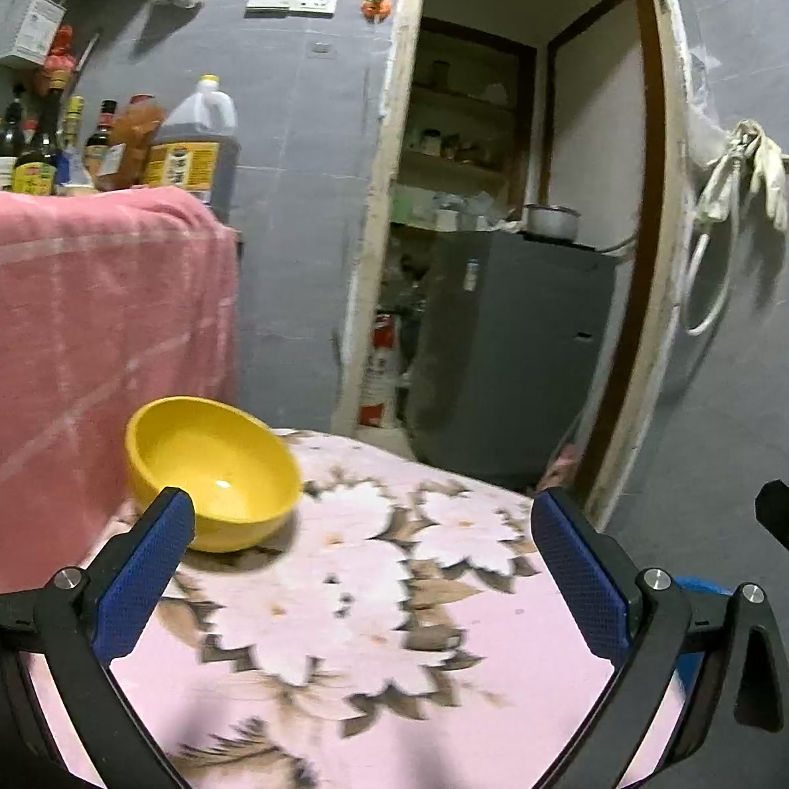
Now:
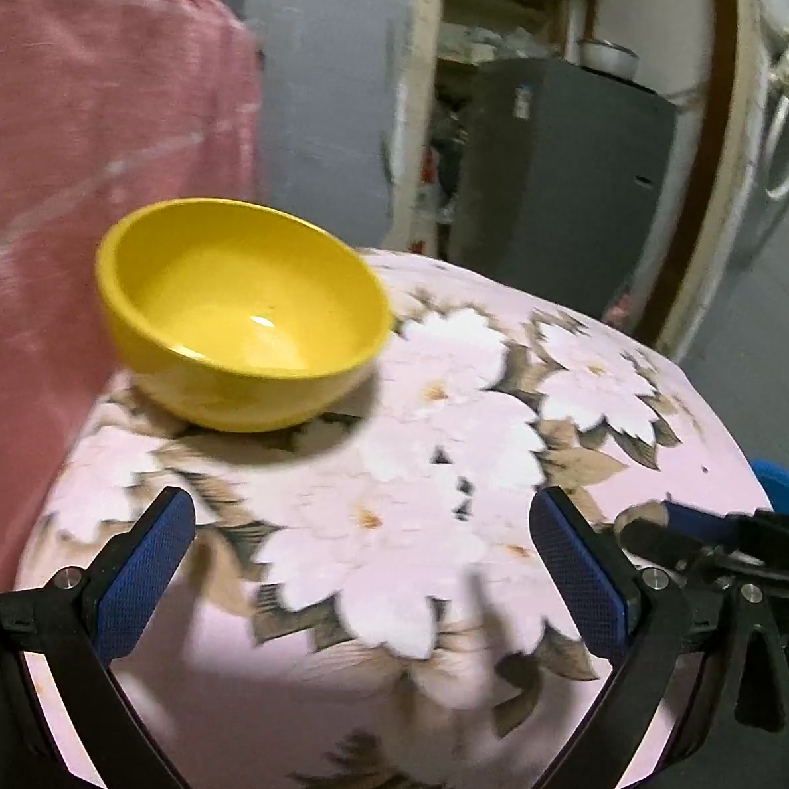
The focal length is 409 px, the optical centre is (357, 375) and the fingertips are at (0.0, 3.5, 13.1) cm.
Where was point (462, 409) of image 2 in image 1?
[351, 550]
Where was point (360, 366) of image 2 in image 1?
[281, 516]
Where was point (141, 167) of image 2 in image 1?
[149, 362]
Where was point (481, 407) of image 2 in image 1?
[365, 550]
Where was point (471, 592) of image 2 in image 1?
[338, 657]
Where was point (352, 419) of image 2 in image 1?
[275, 552]
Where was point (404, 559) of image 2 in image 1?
[297, 633]
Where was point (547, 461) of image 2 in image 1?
[412, 586]
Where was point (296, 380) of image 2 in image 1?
[240, 524]
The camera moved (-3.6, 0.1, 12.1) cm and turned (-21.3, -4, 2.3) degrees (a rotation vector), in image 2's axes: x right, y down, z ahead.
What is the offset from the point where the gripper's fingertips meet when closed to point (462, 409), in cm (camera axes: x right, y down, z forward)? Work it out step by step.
In image 1: (351, 550)
Lens distortion: small
Without the rotation = (351, 550) rotated by (21.3, 4, -2.3) degrees = (383, 388)
Parallax in x = 383 - 462 = -79 px
Pixels from centre = 383 - 357 = 26 px
Depth = (focal length × move right - pixels from centre × move ahead) / parallax = (409 × (-3.6) - 26 × 12.1) / (-79) = (-1472.4 - 314.6) / (-79) = -1787 / (-79) = 22.6 cm
Right of the camera = (x - centre x) × depth / focal length = (462 - 357) × 22.6 / 409 = 5.8 cm
Down from the camera = (y - centre y) × depth / focal length = (409 - 375) × 22.6 / 409 = 1.9 cm
From the fingertips = (right, down, depth) - fingertips = (5.8, 1.9, 22.6) - (0.0, 3.5, 13.1) = (5.8, -1.6, 9.5) cm
Is that point where the fingertips would close? no
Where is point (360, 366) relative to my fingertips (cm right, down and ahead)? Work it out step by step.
In image 1: (281, 516)
Lens distortion: too large to triangulate
Depth by eye ≈ 16.3 cm
Right of the camera = (x - centre x) × depth / focal length = (360 - 357) × 16.3 / 409 = 0.1 cm
Down from the camera = (y - centre y) × depth / focal length = (366 - 375) × 16.3 / 409 = -0.4 cm
From the fingertips = (right, down, depth) - fingertips = (0.1, -0.4, 16.3) - (0.0, 3.5, 13.1) = (0.1, -3.9, 3.2) cm
Is that point where the fingertips would close? no
